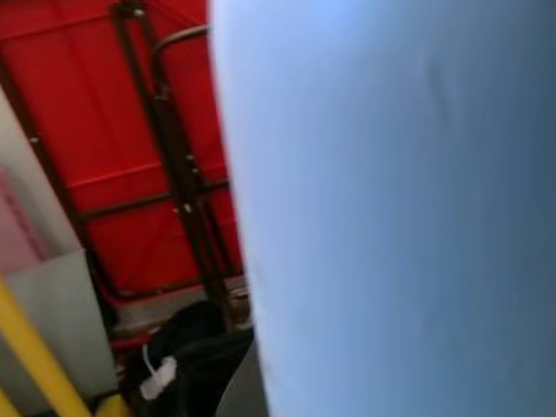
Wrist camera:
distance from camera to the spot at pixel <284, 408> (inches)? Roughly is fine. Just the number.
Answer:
3
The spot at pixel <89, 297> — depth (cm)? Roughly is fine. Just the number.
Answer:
95
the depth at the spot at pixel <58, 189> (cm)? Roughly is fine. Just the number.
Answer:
99
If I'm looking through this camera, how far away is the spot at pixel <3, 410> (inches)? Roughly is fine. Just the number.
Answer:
35
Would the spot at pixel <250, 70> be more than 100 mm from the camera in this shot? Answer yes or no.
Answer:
No
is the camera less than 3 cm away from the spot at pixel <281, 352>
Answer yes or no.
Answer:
No
